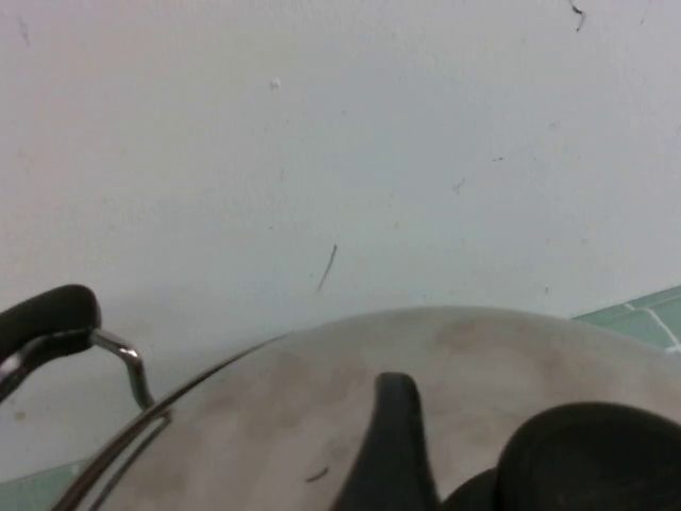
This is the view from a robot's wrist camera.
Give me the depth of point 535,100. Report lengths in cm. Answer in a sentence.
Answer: Seen from the camera, point 535,100 lies at a depth of 31.6 centimetres.
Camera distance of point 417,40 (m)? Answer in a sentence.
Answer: The distance between the lens and point 417,40 is 0.274 metres.
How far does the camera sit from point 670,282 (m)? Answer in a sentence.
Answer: From the lens, point 670,282 is about 0.464 metres away.
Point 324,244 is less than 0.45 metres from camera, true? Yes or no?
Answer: yes
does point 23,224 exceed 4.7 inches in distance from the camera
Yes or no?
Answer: yes
